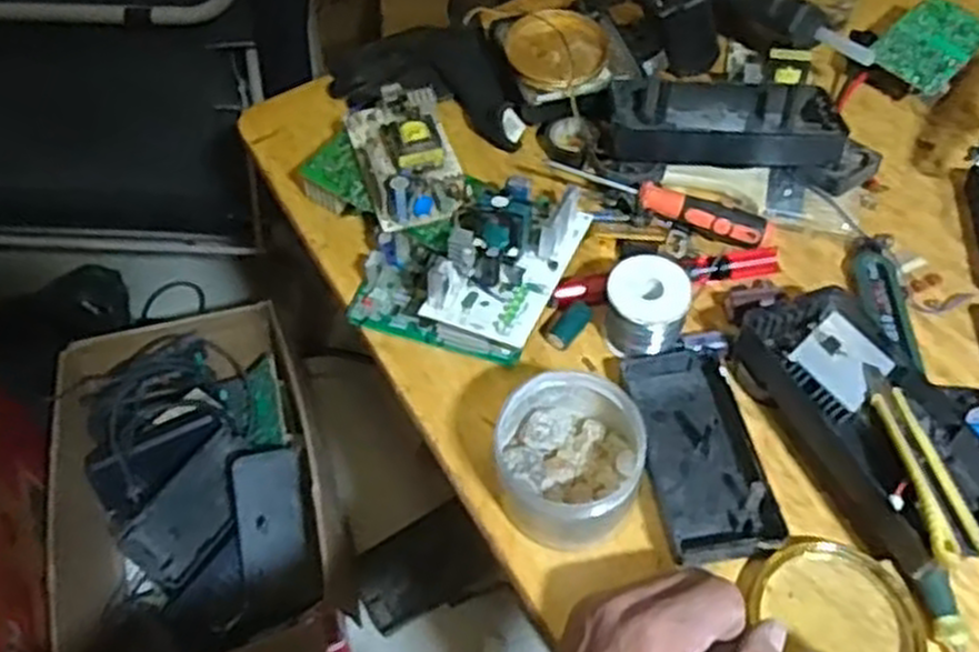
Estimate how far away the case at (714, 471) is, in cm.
52.8
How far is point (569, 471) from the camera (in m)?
0.479
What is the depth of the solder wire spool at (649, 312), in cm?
57.2
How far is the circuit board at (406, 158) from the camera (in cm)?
64.3
